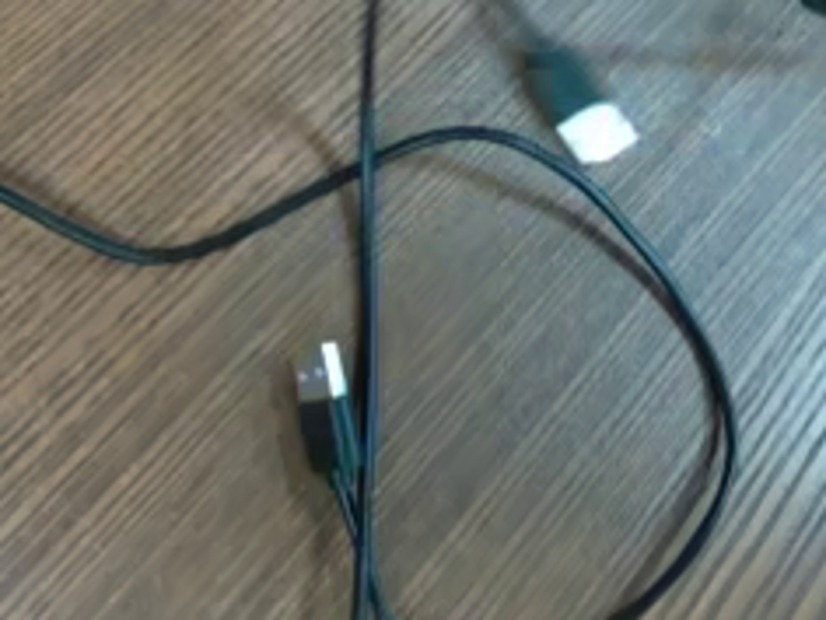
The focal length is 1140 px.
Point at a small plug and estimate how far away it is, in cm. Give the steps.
Pixel: (572, 99)
Edges: (535, 51), (612, 155)
Apparent size = sqrt((612 - 535)^2 + (155 - 51)^2) = 129 px
Physical size ≈ 3.5 cm
Distance = focal length * physical size / apparent size = 1140 * 3.5 / 129 = 30.9 cm
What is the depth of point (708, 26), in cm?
32.7
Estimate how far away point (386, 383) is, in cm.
27.0
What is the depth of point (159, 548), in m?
0.244
